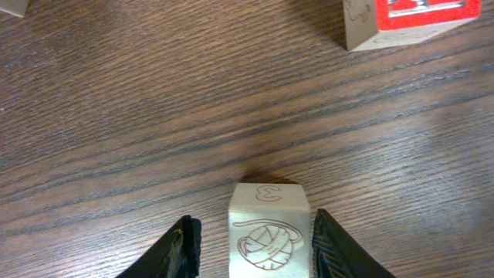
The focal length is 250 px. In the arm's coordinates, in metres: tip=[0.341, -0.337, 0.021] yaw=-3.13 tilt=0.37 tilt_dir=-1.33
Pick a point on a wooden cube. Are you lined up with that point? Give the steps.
Wooden cube: at (270, 208)
Going straight down, the gripper lands at: (245, 228)
Error right in the image: about 0.009 m
Error up in the image: about 0.011 m
Image right, in the arm's axes = (cos(yaw), sin(yaw)) = (cos(-3.13), sin(-3.13)) = (-1.000, -0.012)
Image up, in the arm's axes = (-sin(yaw), cos(yaw)) = (0.012, -1.000)
Move = error right * image right + error up * image up = 0.009 * (-1.000, -0.012) + 0.011 * (0.012, -1.000) = (-0.009, -0.011) m
Goal = tip + move = (0.341, -0.337) + (-0.009, -0.011) = (0.332, -0.348) m
Distance to move = sqrt((-0.009)^2 + (-0.011)^2) = 0.014 m
Lined up (within 0.02 m)? 0.014 < 0.02, so yes
